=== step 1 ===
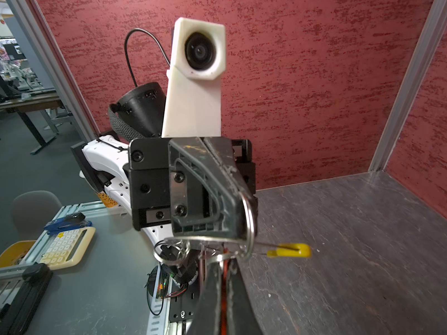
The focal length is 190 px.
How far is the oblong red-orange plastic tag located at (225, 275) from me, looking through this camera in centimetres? Roughly 8 cm.
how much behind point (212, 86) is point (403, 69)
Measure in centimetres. The gap is 45 cm.
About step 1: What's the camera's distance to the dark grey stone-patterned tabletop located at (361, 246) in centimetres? I'd estimate 53 cm.
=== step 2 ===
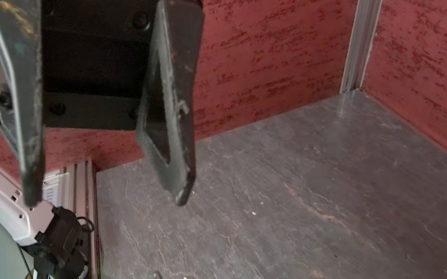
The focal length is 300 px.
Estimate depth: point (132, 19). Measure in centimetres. Maybe 14 cm.
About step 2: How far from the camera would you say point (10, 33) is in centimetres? Depth: 9 cm.
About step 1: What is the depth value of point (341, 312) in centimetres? Approximately 42 cm.
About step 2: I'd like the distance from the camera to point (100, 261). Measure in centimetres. 54 cm, roughly.
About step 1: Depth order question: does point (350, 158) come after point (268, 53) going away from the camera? yes
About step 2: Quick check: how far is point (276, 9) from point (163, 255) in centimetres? Straight line: 55 cm.
